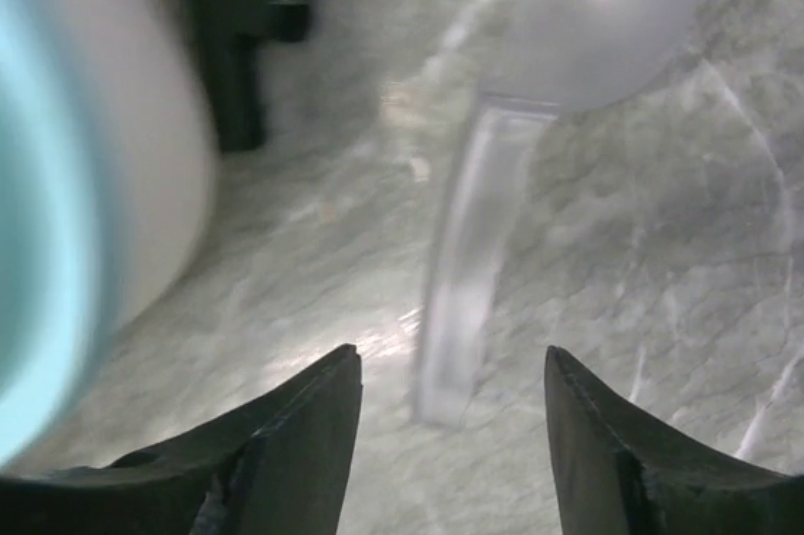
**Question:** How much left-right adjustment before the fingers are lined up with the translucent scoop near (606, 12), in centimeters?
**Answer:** 4.5 cm to the right.

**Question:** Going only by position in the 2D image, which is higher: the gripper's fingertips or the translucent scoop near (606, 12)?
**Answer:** The translucent scoop near (606, 12).

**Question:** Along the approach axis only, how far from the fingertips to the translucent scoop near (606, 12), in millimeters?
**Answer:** 90 mm.

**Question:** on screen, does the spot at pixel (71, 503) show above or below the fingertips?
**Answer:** Below.

